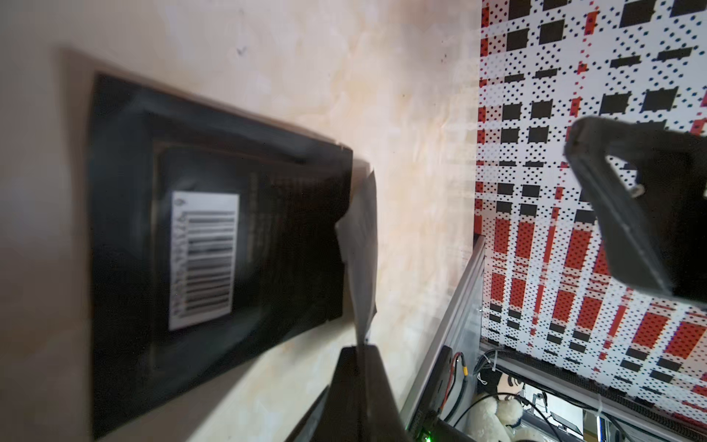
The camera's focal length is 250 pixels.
nearer the camera, the spot at (250,176) or the spot at (535,273) = the spot at (250,176)
viewer distance to the spot at (202,390) = 3.1 in
which farther the spot at (206,304) or the spot at (478,295) = the spot at (478,295)
distance camera to the spot at (584,285) = 15.4 in
the spot at (583,318) depth estimate = 16.4 in
point-to-point distance the spot at (478,295)–the spot at (583,318) = 6.5 in
estimated 3D distance, the spot at (535,273) to the spot at (250,176) = 19.7 in
